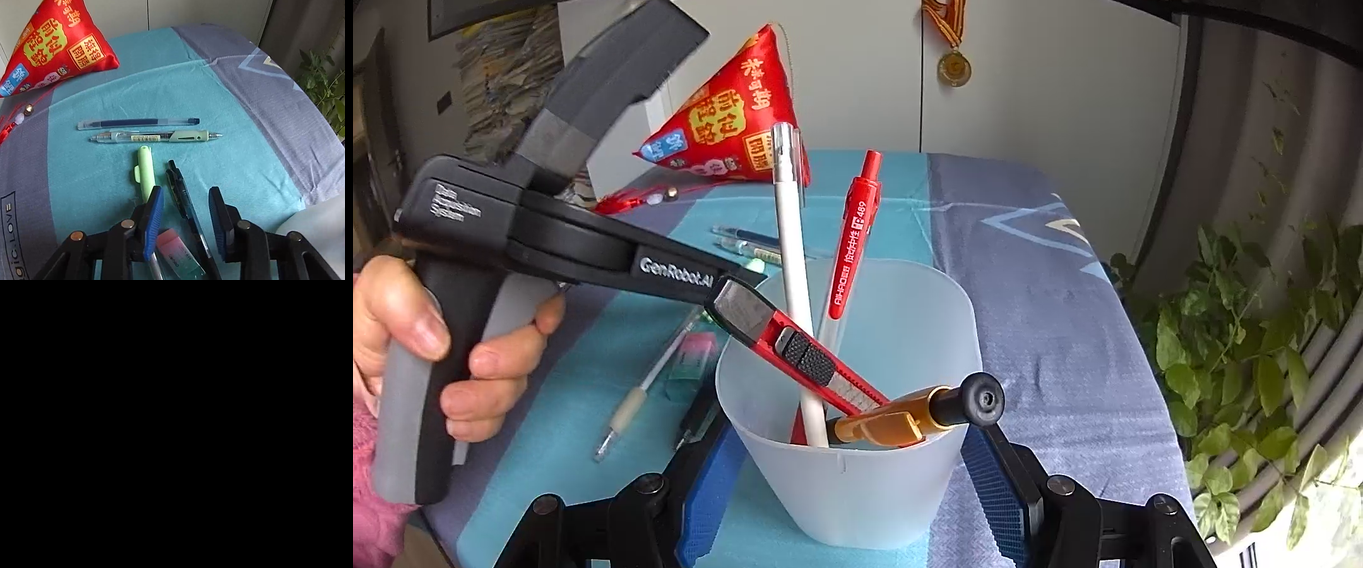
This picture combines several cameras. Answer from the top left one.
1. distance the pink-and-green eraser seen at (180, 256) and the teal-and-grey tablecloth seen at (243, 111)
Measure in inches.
7.0
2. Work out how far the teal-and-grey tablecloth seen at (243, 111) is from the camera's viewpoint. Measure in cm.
20.3
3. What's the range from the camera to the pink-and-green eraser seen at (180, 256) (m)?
0.111
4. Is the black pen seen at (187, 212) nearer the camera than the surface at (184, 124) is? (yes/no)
Yes
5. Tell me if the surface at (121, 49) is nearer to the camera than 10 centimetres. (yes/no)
No
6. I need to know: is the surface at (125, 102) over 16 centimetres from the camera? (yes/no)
Yes
